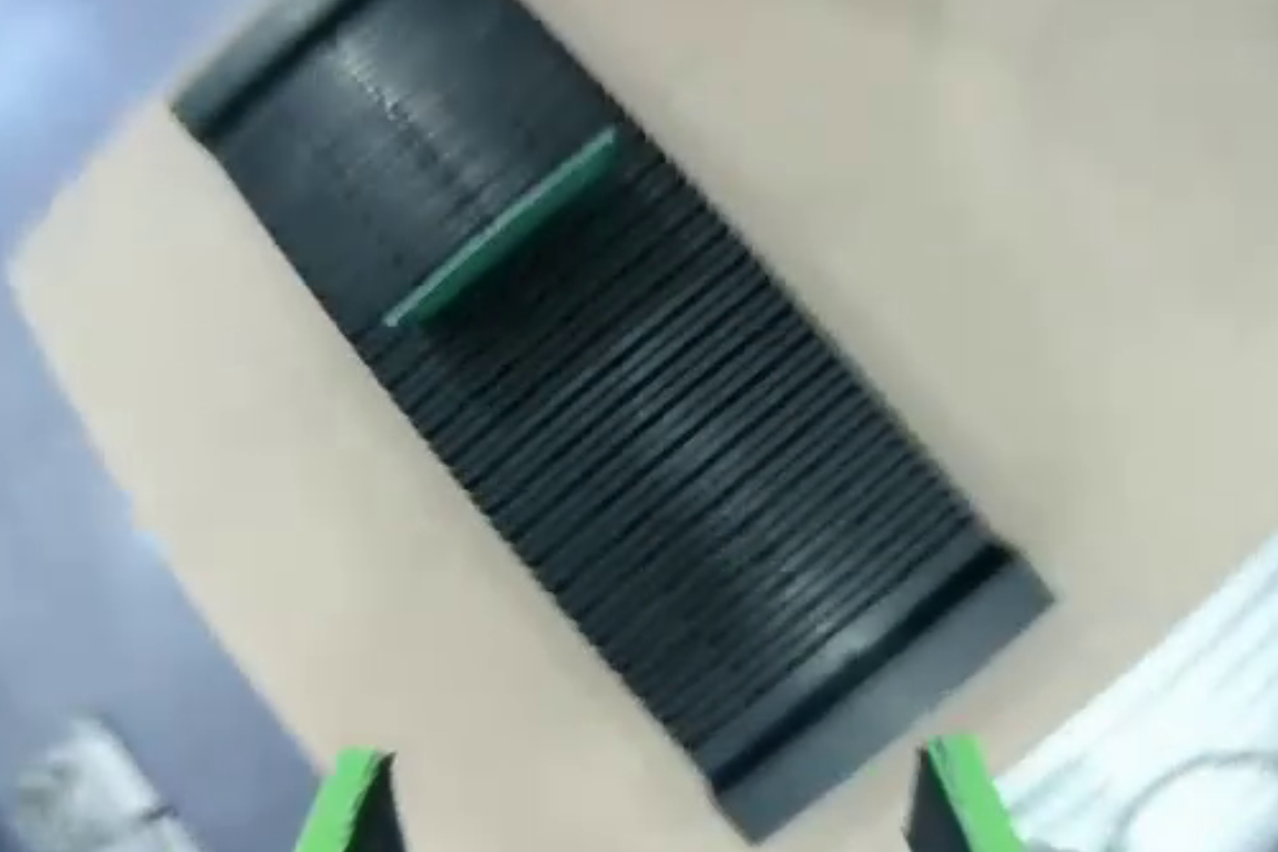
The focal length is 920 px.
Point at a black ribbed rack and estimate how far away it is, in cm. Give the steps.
Pixel: (631, 399)
Endpoints: (457, 479), (739, 243)
Size in pixels = √((739 − 457)² + (479 − 243)²) = 368 px
True size ≈ 17.2 cm
Distance = focal length × true size / size in pixels = 920 × 17.2 / 368 = 43.0 cm
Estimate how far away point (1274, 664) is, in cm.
56.0
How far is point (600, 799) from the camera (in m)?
0.432
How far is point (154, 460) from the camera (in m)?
0.460
